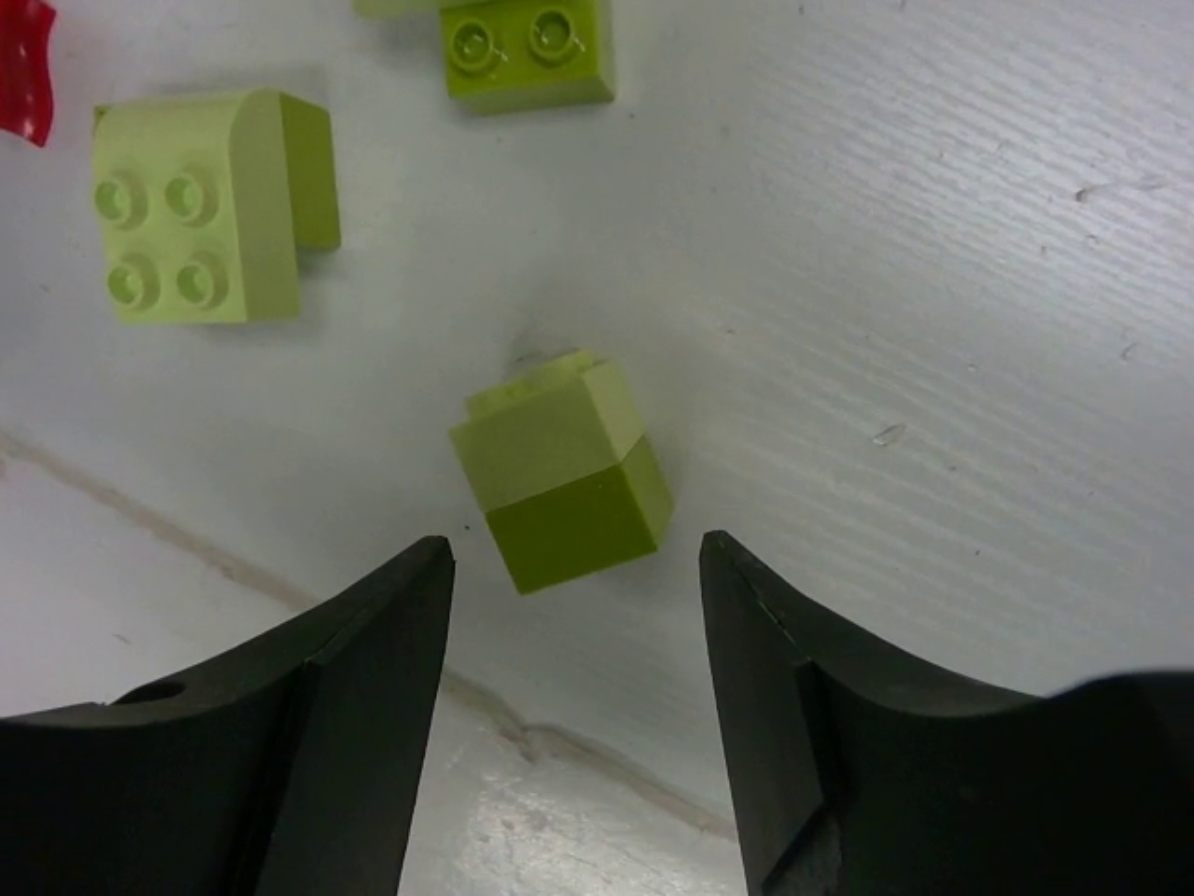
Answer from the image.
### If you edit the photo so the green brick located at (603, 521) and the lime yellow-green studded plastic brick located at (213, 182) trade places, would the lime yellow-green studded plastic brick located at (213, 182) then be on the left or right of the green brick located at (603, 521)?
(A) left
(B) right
B

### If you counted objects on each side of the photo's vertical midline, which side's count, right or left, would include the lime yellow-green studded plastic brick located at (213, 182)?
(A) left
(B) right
A

